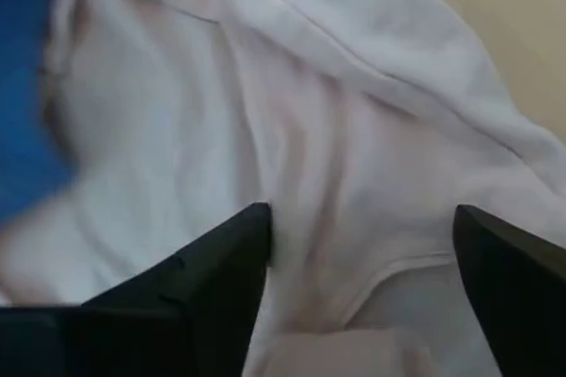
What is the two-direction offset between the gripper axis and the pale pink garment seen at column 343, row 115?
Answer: 0.6 centimetres left, 2.6 centimetres up
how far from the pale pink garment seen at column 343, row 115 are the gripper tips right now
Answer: 2.9 centimetres
